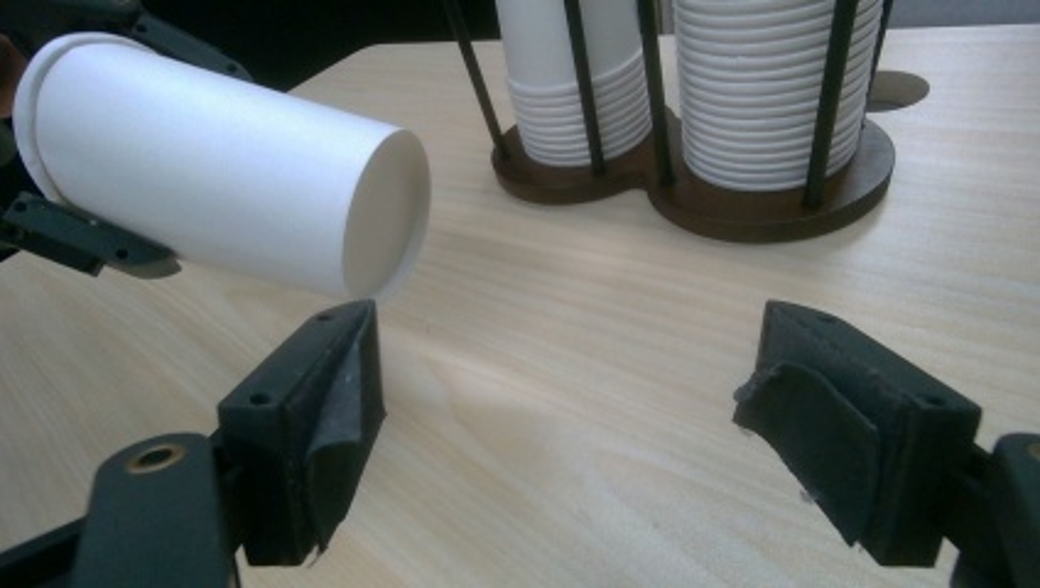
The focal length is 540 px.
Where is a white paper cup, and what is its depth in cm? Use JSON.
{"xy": [261, 180], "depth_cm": 13.7}
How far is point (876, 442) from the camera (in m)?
0.069
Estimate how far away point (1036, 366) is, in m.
0.157
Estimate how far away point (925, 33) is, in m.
0.314
